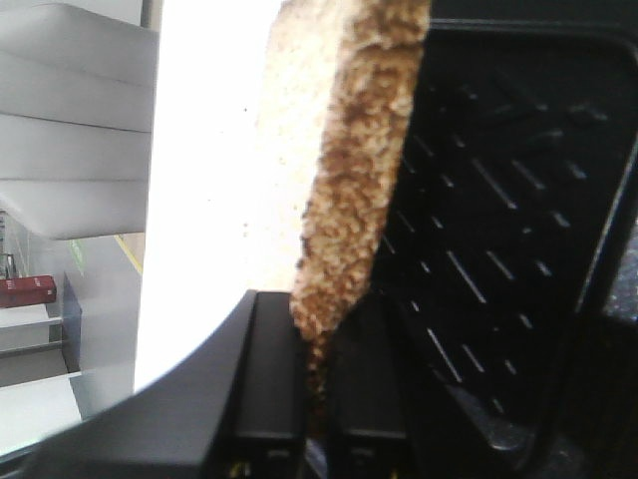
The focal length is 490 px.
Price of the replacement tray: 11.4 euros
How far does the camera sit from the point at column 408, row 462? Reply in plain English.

Depth: 7.4cm.

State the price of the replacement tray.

The replacement tray costs 11.4 euros.

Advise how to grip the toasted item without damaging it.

Gently, without squeezing hard

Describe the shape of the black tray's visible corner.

Rounded

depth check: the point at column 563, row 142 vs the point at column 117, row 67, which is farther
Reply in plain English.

The point at column 117, row 67 lies farther out.

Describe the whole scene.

A browned, bread-like piece is held upright by dark gripper fingers at the bottom of the view. Behind it is a black tray with raised ridges beside a very bright white area. On the left, pale padded shapes and a small red object can be seen in the background.

